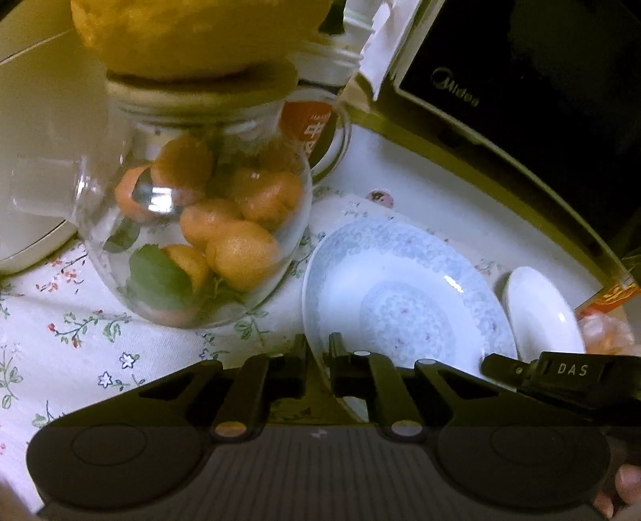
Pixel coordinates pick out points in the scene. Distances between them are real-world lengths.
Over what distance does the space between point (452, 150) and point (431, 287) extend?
13.9cm

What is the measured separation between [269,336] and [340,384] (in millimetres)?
80

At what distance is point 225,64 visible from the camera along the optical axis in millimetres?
70

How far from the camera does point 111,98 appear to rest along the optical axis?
0.245 feet

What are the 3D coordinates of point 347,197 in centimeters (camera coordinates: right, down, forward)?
(2.7, -6.8, 26.7)

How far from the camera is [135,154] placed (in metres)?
0.101

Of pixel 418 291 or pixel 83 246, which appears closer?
pixel 83 246

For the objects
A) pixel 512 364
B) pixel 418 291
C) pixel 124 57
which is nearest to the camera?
pixel 124 57

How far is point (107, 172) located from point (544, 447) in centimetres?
17.5

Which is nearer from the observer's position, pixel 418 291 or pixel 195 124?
pixel 195 124

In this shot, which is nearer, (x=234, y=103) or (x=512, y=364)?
(x=234, y=103)

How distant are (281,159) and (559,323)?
14.71 inches

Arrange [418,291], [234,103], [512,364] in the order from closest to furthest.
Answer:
[234,103]
[512,364]
[418,291]

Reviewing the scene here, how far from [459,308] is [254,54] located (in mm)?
226

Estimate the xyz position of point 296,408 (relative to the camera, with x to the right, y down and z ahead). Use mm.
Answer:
(-12, 76, 153)

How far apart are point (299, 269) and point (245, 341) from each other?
6.5 centimetres

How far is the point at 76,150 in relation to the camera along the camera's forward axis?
0.093m

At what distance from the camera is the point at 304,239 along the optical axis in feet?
0.726

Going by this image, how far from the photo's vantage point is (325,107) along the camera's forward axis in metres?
0.183

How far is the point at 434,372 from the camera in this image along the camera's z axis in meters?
0.085

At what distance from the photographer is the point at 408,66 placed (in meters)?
0.157

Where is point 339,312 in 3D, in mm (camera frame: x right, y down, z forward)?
(14, 26, 191)

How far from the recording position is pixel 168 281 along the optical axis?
0.131 m
